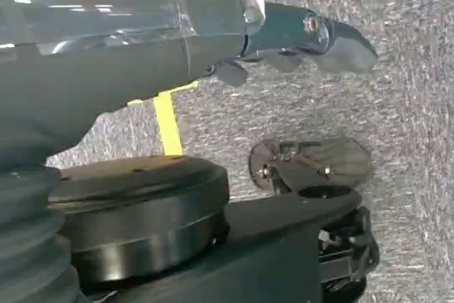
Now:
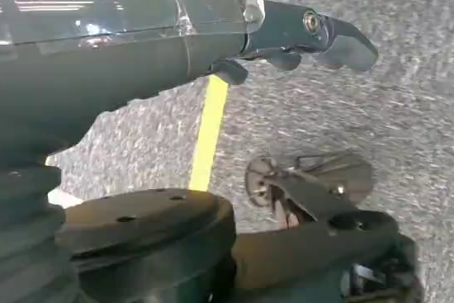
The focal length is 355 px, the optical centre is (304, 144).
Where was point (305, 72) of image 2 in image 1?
hidden
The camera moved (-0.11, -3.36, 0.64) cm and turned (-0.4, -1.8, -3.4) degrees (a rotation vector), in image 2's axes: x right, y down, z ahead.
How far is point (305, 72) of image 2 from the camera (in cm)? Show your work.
Same point in image 1: hidden, so can't triangulate
Estimated depth: about 47.3 cm
